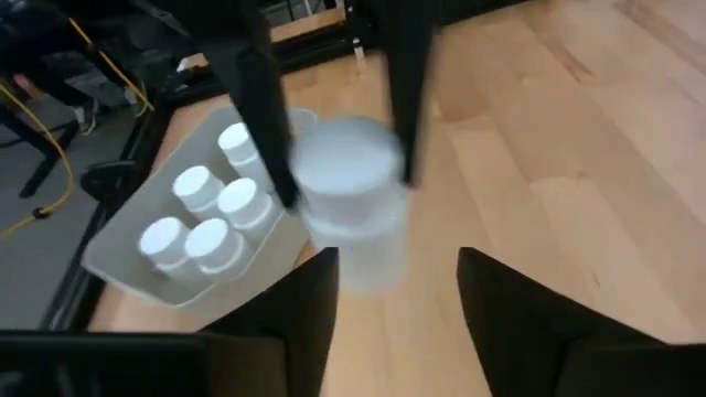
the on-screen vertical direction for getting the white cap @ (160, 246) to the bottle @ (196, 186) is up
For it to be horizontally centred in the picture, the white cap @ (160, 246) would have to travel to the right.
